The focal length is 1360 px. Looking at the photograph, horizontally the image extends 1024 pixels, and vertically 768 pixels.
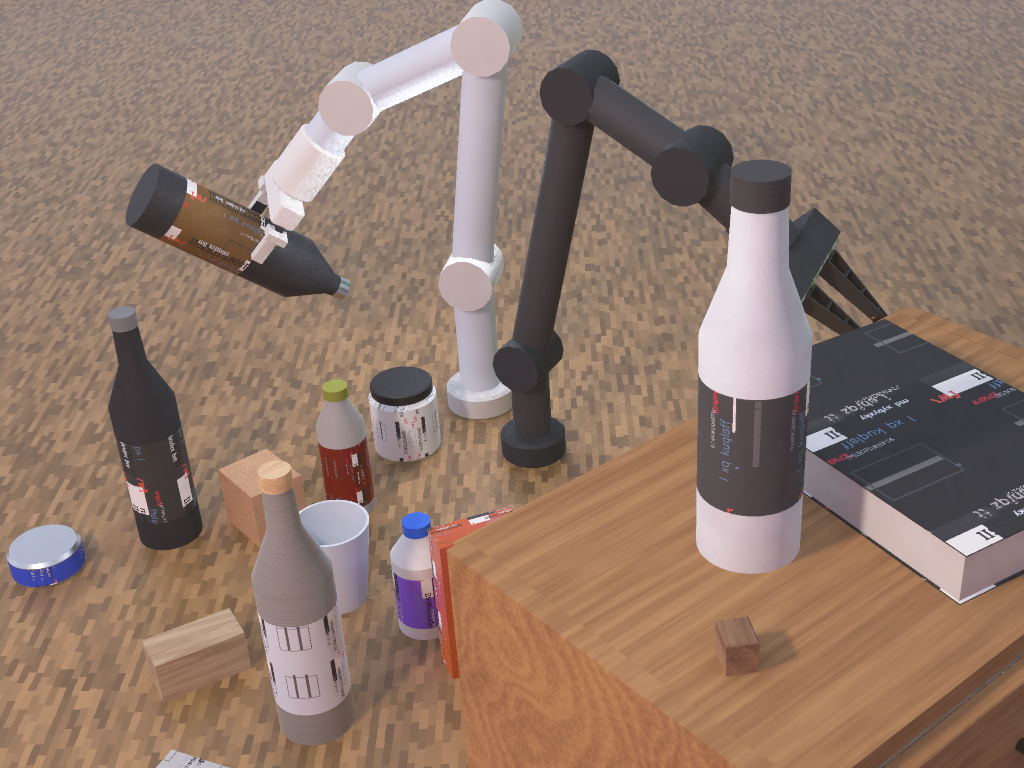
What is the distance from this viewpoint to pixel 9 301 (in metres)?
2.252

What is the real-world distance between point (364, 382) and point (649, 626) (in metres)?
1.254

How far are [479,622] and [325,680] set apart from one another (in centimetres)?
54.0

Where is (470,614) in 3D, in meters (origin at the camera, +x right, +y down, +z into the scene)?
(-0.025, 0.138, 0.812)

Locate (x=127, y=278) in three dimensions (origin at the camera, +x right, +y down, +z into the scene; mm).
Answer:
(-651, -179, 2303)

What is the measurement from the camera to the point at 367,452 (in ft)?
5.380

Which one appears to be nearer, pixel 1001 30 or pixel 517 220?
pixel 517 220

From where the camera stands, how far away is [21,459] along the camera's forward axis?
1825 millimetres

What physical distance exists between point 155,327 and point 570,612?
1.525 metres

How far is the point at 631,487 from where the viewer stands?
851 millimetres

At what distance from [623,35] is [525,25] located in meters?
0.279

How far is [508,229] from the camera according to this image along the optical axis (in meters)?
2.387

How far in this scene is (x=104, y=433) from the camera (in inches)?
73.63

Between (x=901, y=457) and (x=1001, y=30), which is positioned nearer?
(x=901, y=457)

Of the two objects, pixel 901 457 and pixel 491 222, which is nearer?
pixel 901 457

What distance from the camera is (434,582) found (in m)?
1.381

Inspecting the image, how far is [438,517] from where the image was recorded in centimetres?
165.5
